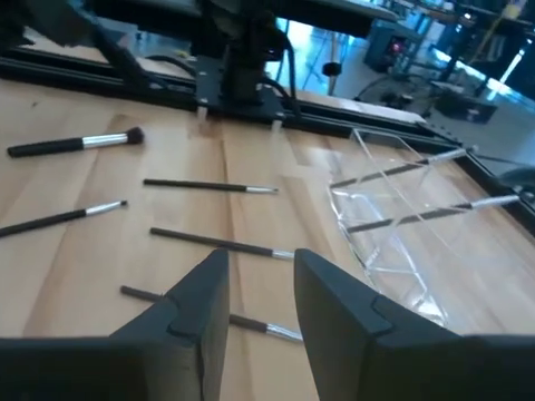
Q: gripper to the brush handle located at (64, 145): go left or go right?
a: left
b: right
A: a
Q: Measure the sideways offset of the makeup brush located at (130, 137) from the jaws.
a: right by 12 centimeters
b: left by 12 centimeters
A: b
Q: What distance along the pointing axis separates the jaws from the makeup brush located at (130, 137)?
a: 130 centimeters
b: 30 centimeters
c: 62 centimeters
d: 273 centimeters
A: b
Q: Ignoring left-right and up-down, how far ahead of the fingers along the approach axis is the brush handle located at (64, 145)?
a: 25 centimeters
b: 37 centimeters
c: 17 centimeters
d: 12 centimeters
A: a
